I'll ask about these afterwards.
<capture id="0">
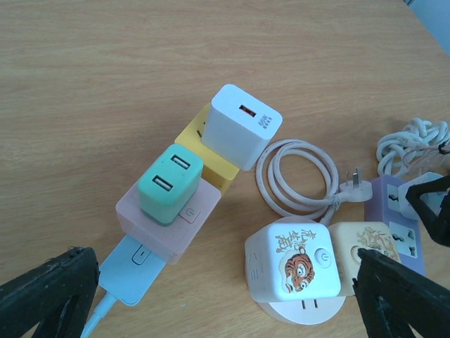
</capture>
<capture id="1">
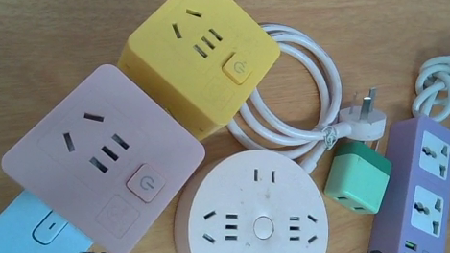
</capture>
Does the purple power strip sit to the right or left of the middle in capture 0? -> right
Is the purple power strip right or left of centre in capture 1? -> right
